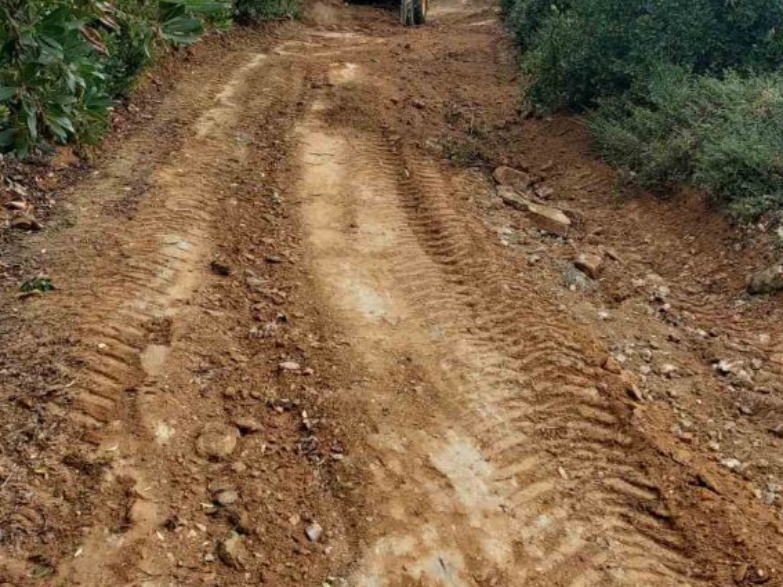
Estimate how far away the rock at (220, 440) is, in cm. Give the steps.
Opposite edges: (194, 442), (239, 441)
True size ≈ 21.2 cm
Size in pixels = √((239 - 194)² + (442 - 441)²) = 45 px
Focal length ≈ 760 px
Distance = focal length × true size / size in pixels = 760 × 21.2 / 45 = 358.0 cm
